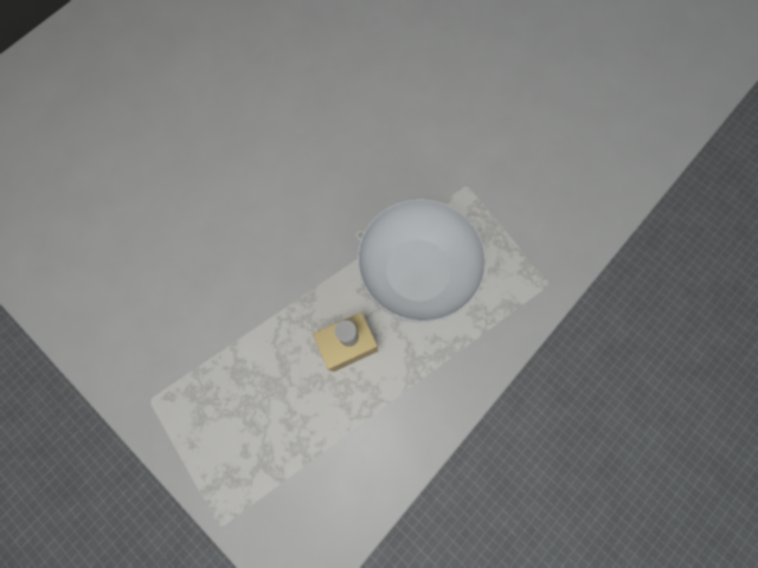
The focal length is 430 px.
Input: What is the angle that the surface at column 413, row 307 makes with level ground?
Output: 33 degrees
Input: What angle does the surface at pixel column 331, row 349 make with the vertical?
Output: 90 degrees
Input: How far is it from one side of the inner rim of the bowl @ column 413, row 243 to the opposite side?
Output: 7.4 inches
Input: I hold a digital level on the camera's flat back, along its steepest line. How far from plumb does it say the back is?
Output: 76 degrees
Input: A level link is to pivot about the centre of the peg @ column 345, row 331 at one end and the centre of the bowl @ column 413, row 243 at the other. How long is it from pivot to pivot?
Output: 6.3 inches
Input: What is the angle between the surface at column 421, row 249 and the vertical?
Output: 90 degrees
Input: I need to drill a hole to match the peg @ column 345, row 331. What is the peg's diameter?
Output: 1.1 inches
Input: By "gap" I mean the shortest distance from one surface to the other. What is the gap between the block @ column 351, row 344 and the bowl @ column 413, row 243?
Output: 1.0 inches
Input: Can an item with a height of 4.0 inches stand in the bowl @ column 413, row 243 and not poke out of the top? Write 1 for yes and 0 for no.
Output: 0
